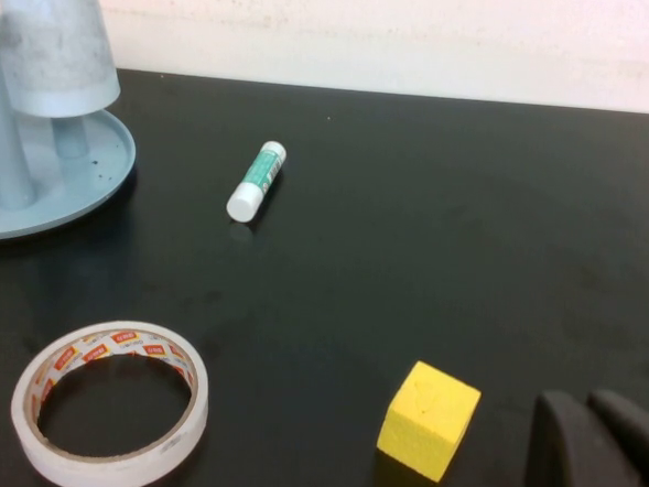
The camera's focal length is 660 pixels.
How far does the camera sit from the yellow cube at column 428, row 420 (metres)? 0.317 metres
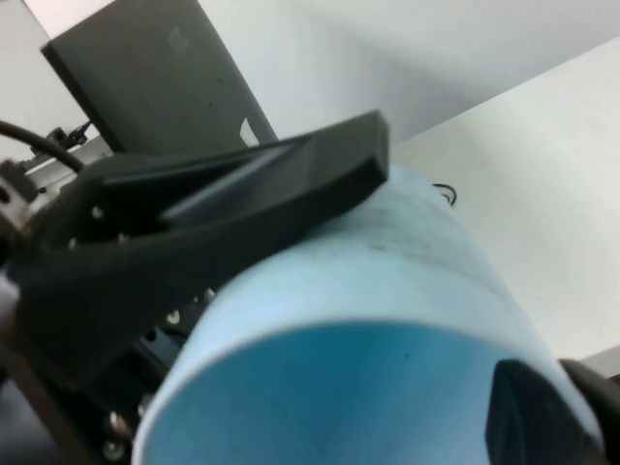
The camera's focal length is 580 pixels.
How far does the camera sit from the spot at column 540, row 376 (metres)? 0.101 metres
